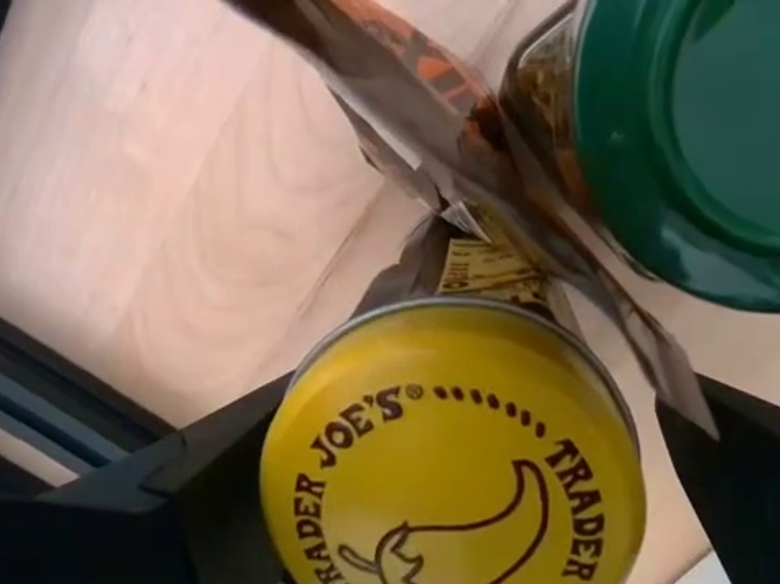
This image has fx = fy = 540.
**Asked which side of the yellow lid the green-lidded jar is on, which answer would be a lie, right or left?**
left

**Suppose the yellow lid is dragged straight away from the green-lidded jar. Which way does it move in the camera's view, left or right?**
left

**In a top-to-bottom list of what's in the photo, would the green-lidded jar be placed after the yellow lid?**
no

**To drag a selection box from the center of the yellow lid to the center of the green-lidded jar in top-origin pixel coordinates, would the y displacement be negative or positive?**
negative

